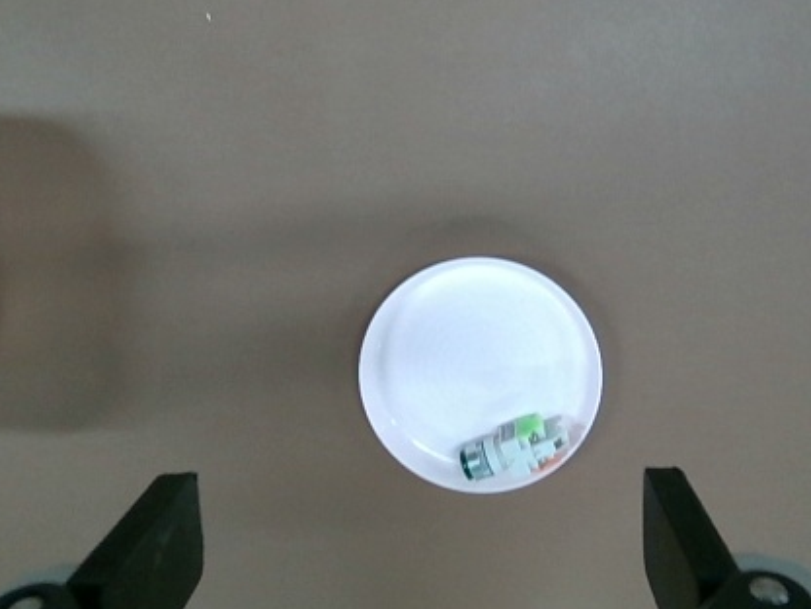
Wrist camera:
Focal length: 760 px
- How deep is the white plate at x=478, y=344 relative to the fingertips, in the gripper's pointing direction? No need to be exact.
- Around 0.41 meters forward.
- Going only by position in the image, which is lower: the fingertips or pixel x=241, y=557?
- Pixel x=241, y=557 is lower in the image.
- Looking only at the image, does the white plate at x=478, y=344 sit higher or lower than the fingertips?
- The white plate at x=478, y=344 is higher in the image.
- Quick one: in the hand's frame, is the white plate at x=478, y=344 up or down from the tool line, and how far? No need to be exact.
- The gripper should go 0.09 meters down.
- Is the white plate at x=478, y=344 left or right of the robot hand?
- Going by the photo, right.
